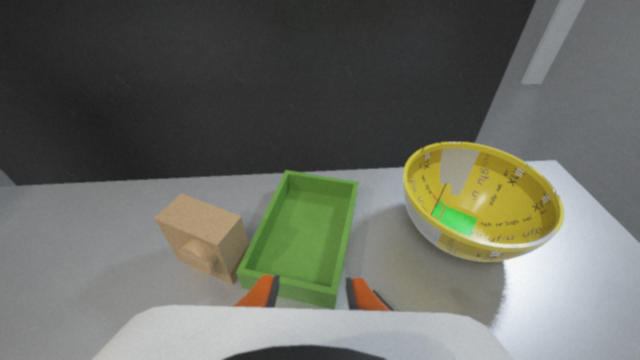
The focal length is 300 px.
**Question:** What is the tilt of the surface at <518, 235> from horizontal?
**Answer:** approx. 54 deg

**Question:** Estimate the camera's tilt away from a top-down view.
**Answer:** approx. 47 deg

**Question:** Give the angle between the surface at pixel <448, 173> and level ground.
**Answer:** approx. 60 deg

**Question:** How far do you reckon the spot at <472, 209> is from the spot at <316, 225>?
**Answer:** approx. 22cm

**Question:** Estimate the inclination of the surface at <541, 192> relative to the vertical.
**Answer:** approx. 9 deg

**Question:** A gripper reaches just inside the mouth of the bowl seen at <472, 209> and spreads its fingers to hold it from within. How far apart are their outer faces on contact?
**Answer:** approx. 17cm

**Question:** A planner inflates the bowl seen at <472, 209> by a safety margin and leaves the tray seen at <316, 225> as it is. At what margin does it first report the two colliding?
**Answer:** approx. 6cm

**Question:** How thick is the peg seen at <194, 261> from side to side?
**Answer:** approx. 4cm

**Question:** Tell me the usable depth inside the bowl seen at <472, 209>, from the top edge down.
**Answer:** approx. 8cm

